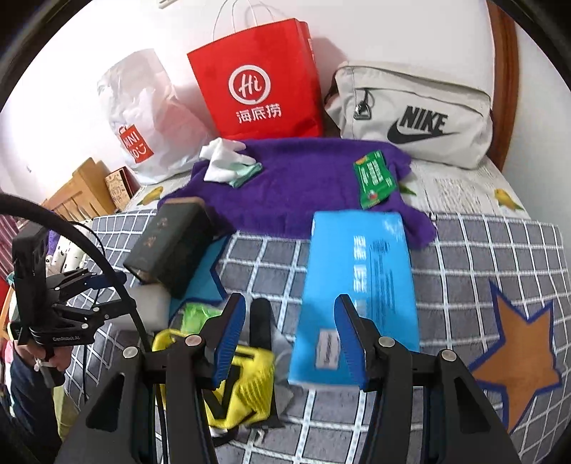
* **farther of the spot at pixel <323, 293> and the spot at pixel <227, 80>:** The spot at pixel <227, 80>
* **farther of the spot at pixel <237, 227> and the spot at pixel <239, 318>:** The spot at pixel <237, 227>
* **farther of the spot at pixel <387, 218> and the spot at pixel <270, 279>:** The spot at pixel <270, 279>
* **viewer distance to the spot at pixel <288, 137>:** 16 inches
